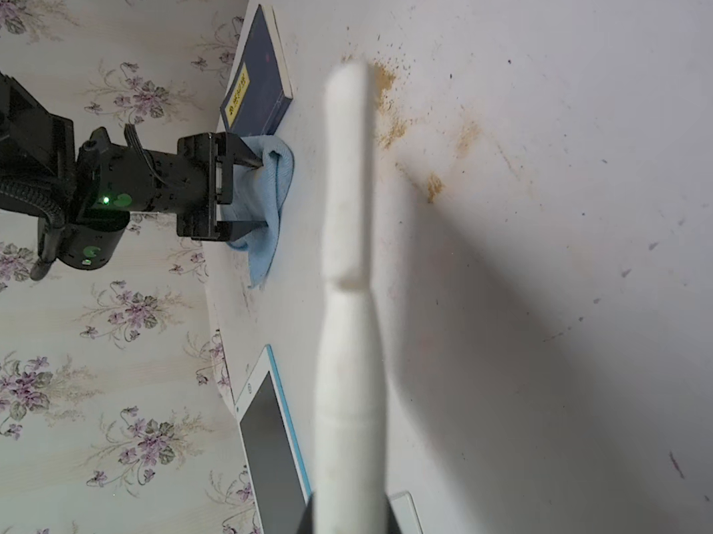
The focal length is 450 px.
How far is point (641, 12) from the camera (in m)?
0.20
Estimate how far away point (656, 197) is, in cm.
19.3
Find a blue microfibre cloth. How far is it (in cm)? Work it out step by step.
Location: (262, 185)
Endpoints: (230, 204), (280, 215)
Size in pixels = sqrt((280 - 230)^2 + (215 - 204)^2) = 51 px
Actual size: about 5.6 cm
Depth = focal length * actual size / size in pixels = 450 * 5.6 / 51 = 49.4 cm
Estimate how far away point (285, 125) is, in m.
0.51
